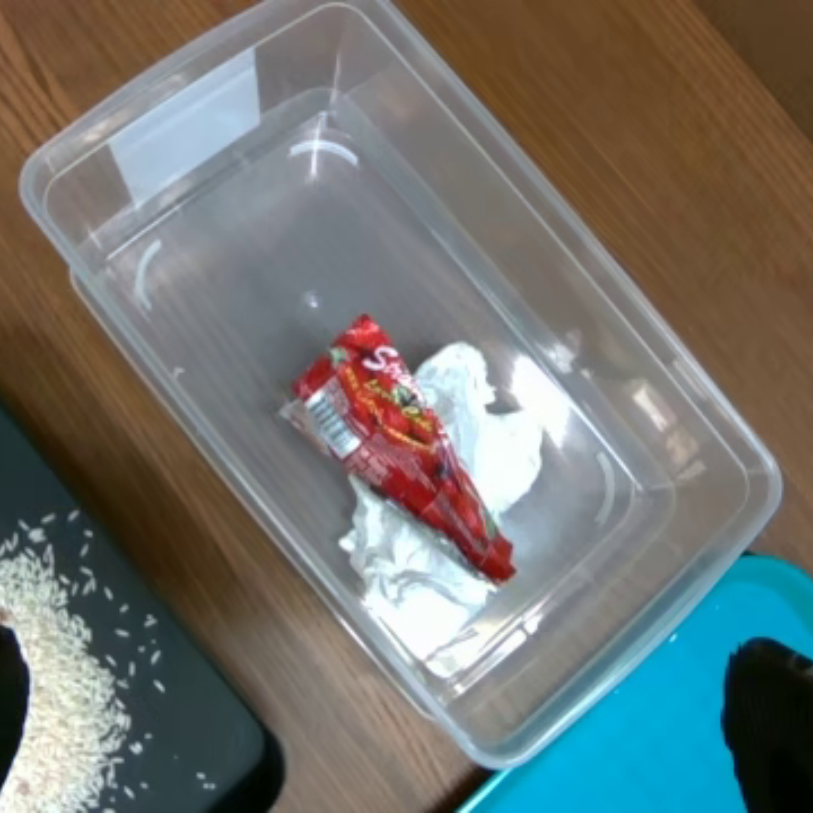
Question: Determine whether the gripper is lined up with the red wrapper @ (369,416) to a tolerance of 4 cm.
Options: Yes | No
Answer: No

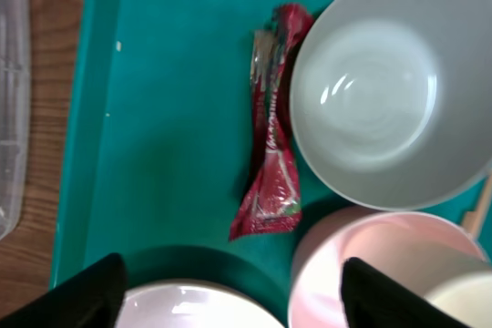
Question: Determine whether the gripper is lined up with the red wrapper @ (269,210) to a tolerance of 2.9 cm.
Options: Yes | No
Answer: No

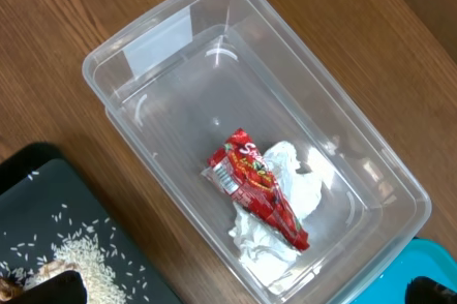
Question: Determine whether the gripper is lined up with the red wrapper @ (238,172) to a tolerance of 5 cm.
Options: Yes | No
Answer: No

